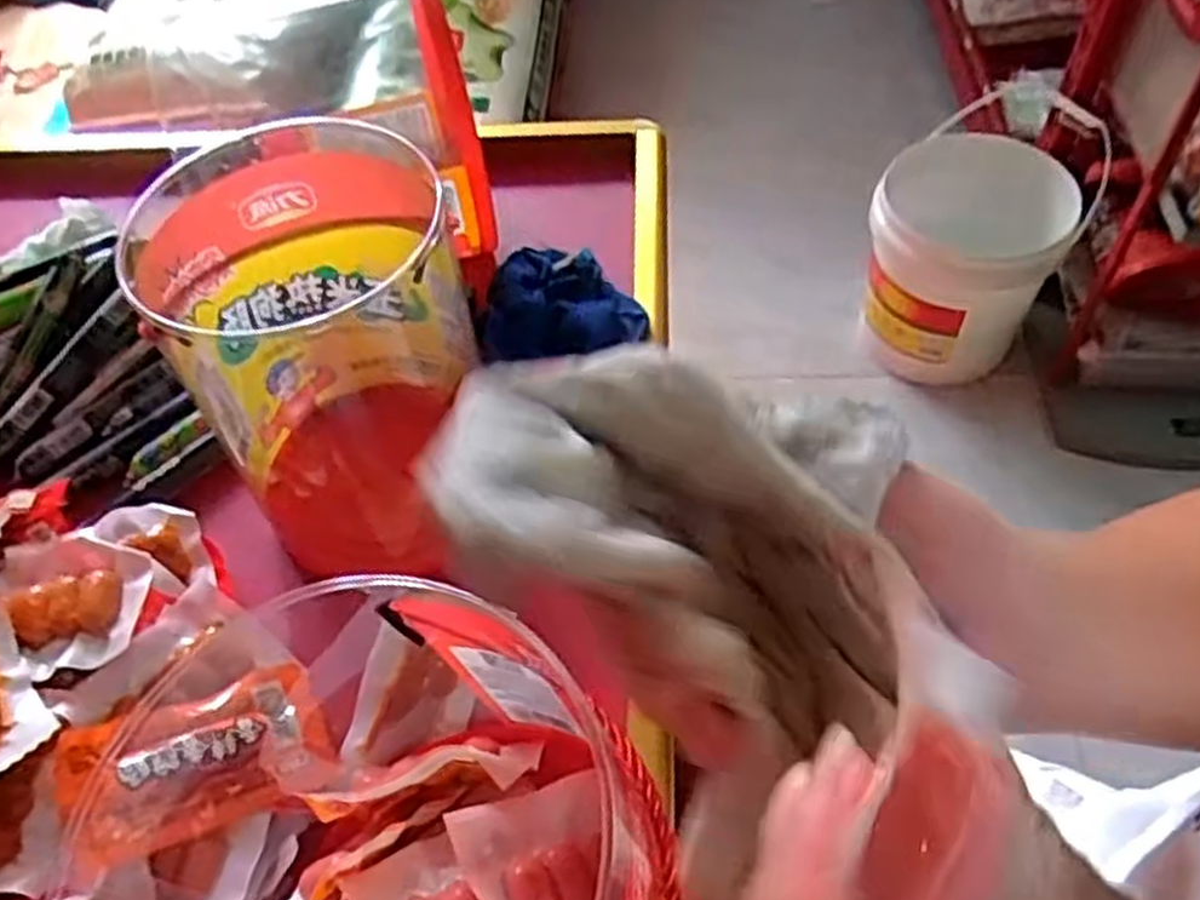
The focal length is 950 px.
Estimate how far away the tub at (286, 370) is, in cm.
48.5
